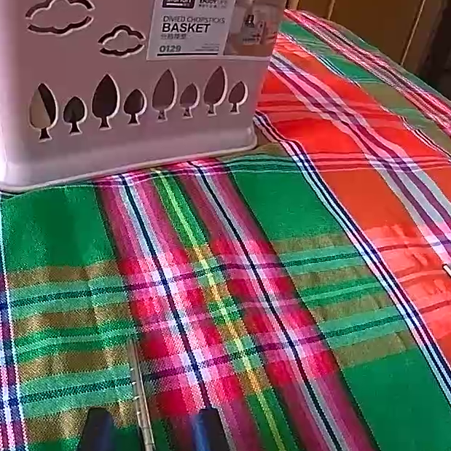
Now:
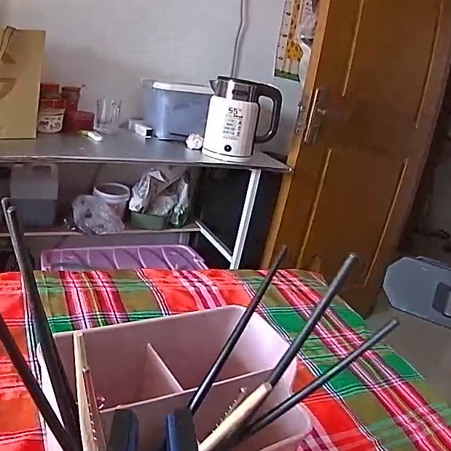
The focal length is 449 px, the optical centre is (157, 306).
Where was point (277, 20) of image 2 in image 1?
out of view
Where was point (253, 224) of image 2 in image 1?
hidden
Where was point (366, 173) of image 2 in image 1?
out of view
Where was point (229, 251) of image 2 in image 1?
hidden
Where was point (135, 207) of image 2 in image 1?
hidden
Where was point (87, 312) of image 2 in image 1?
hidden
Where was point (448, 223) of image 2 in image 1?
out of view
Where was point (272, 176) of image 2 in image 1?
out of view
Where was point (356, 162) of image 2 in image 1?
out of view
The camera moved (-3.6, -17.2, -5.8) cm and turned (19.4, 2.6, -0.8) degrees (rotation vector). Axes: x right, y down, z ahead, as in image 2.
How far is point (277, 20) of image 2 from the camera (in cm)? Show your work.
In image 1: out of view, so can't triangulate
Depth by eye ≈ 144.9 cm
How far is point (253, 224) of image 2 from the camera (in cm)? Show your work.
In image 1: hidden, so can't triangulate
Depth by eye ≈ 140.5 cm
